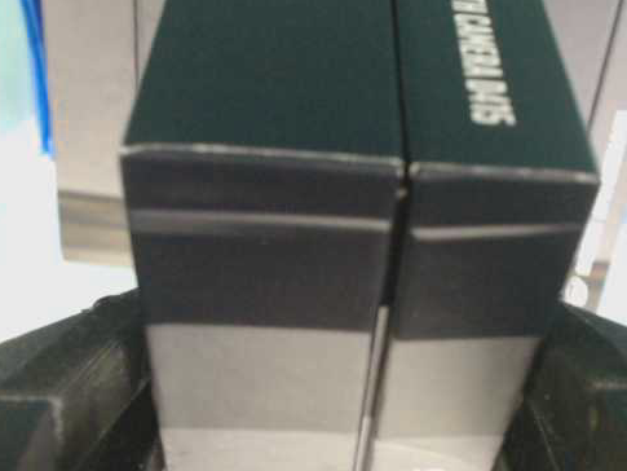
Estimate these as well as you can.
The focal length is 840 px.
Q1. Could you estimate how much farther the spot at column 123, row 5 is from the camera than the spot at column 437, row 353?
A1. 16.9 centimetres

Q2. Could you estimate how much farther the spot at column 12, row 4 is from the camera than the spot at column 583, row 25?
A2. 7.9 centimetres

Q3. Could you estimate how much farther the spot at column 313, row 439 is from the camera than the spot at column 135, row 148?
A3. 4.0 centimetres

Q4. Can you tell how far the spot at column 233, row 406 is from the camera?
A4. 11.1 centimetres

